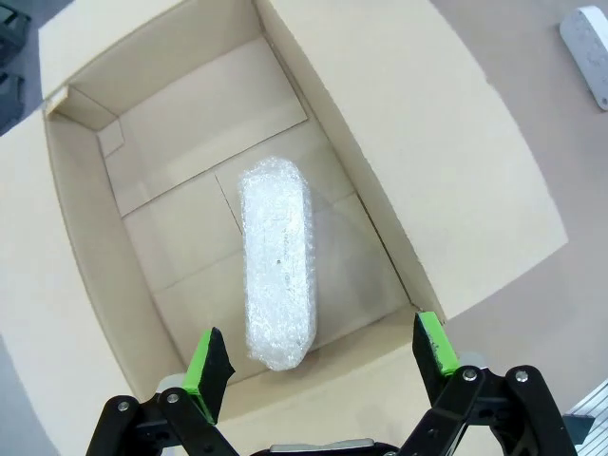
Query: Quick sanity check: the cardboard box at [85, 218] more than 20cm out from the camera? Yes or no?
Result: Yes
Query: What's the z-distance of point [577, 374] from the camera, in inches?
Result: 12.1in
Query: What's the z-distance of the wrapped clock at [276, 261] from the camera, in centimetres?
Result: 26.0cm
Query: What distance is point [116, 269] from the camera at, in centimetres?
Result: 30.9cm
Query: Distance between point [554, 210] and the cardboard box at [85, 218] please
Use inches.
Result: 16.3in
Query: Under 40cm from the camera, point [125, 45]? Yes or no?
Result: Yes
